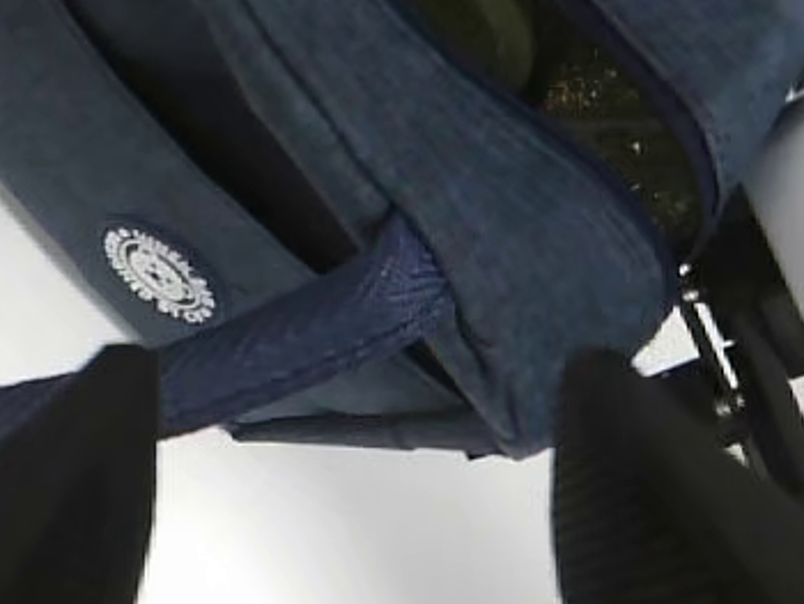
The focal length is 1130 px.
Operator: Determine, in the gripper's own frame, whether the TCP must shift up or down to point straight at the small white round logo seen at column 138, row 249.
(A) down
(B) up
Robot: (A)
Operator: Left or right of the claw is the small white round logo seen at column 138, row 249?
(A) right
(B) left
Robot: (B)
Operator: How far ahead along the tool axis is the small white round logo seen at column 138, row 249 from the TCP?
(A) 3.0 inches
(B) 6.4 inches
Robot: (B)
